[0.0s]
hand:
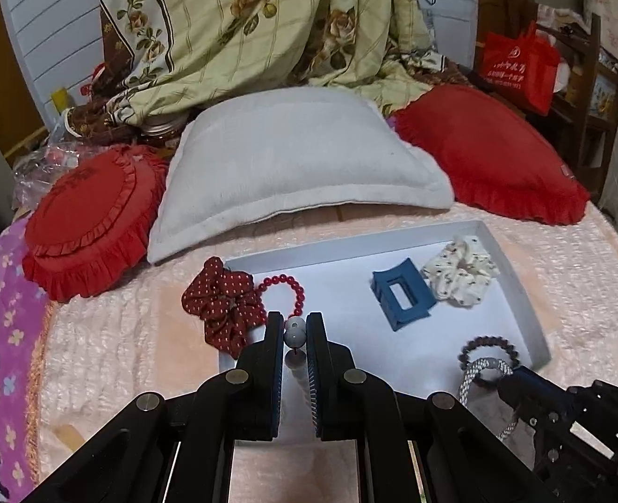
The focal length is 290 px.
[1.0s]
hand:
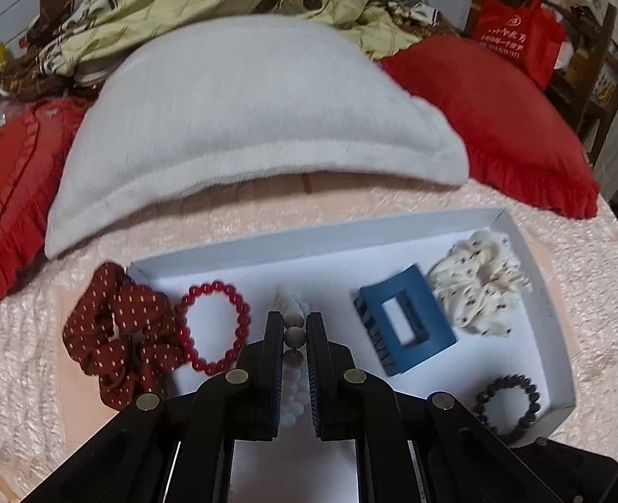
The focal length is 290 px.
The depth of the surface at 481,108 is 287mm.
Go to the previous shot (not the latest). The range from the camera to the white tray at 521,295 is 271mm.
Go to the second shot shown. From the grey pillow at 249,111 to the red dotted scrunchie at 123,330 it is 174mm.
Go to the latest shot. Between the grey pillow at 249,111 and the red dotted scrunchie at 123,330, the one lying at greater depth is the grey pillow.
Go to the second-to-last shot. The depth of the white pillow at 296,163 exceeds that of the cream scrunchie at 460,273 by 54mm.
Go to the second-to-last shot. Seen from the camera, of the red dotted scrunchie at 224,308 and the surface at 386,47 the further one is the surface at 386,47.
